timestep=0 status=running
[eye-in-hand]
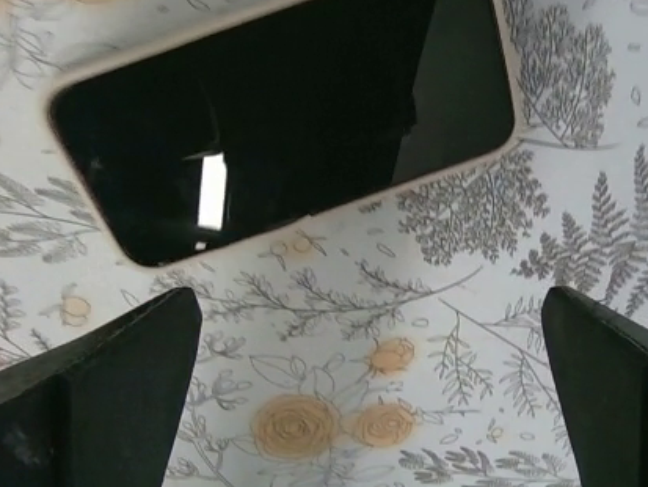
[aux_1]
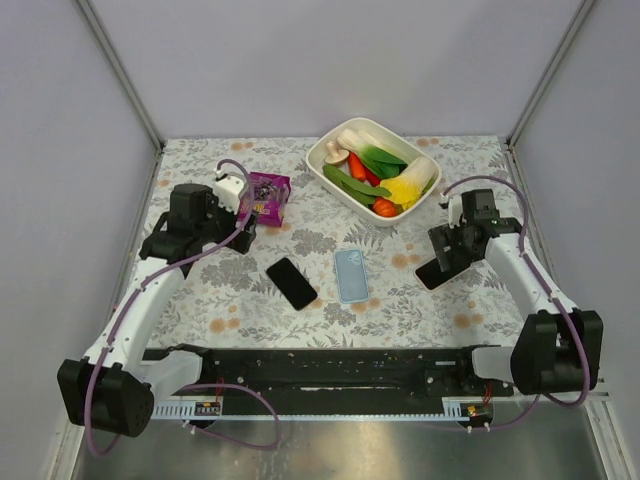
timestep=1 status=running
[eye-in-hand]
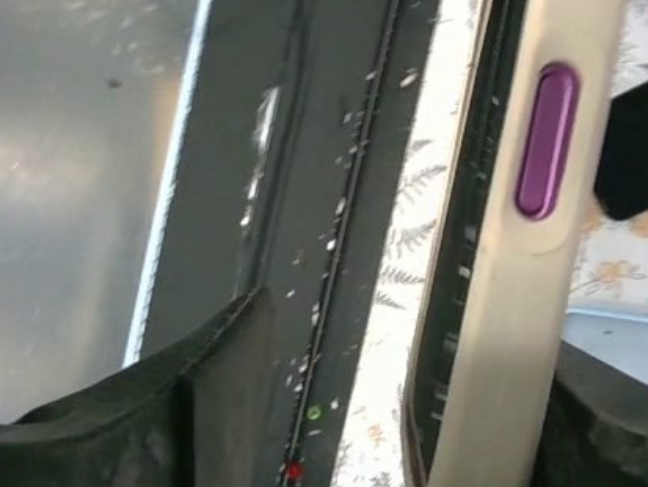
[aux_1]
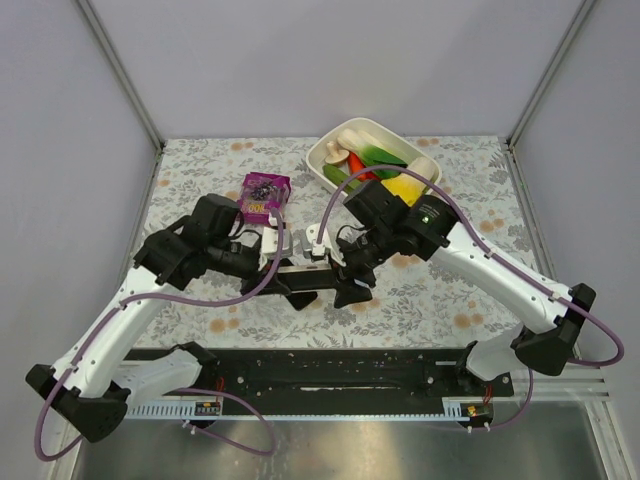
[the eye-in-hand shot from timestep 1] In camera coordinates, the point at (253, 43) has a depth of 41.1 cm.
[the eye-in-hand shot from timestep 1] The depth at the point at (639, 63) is 35.9 cm.
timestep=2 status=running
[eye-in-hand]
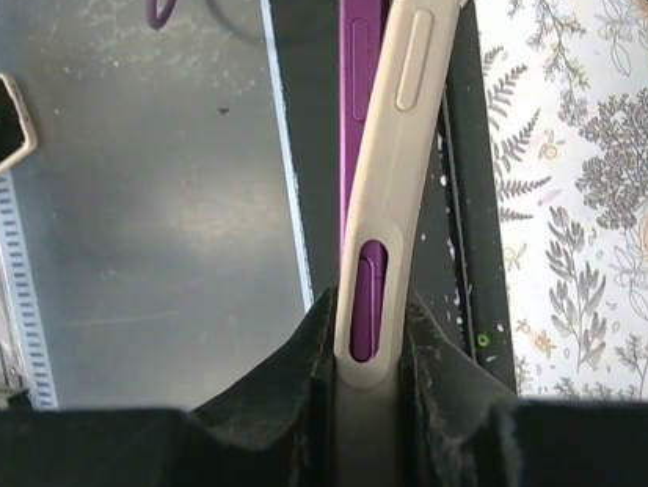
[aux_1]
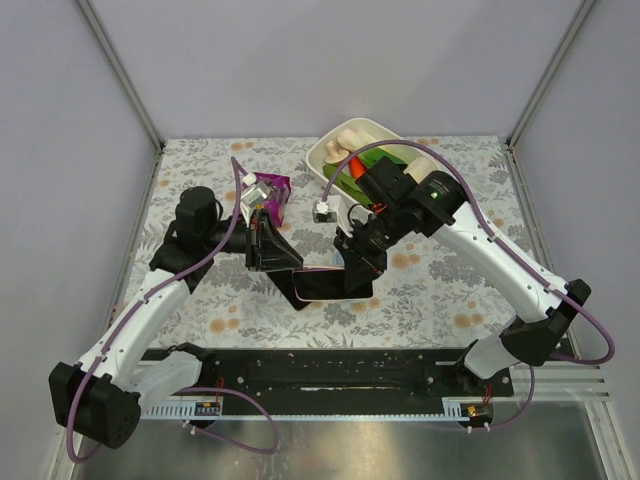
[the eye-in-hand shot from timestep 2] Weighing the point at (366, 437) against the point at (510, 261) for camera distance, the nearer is the point at (366, 437).
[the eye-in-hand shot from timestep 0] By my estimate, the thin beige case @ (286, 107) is 20.2 cm from the camera.
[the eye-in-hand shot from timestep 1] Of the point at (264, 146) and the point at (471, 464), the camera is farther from the point at (264, 146).
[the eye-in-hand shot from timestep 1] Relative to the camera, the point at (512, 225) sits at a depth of 7.4 cm.
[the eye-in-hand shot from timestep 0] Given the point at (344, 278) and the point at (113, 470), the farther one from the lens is the point at (344, 278).
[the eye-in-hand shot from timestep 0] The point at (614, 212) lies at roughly 24.2 cm from the camera.
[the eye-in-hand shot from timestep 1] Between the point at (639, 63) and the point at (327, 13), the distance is 20.0 cm.
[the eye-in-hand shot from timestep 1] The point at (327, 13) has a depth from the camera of 40.0 cm.
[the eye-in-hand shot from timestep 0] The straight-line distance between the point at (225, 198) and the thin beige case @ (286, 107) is 3.8 cm.
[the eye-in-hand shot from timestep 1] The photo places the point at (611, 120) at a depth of 36.0 cm.
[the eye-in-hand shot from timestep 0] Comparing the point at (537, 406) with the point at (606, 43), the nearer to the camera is the point at (606, 43).
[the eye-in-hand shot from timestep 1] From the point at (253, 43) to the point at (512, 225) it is 36.9 cm.
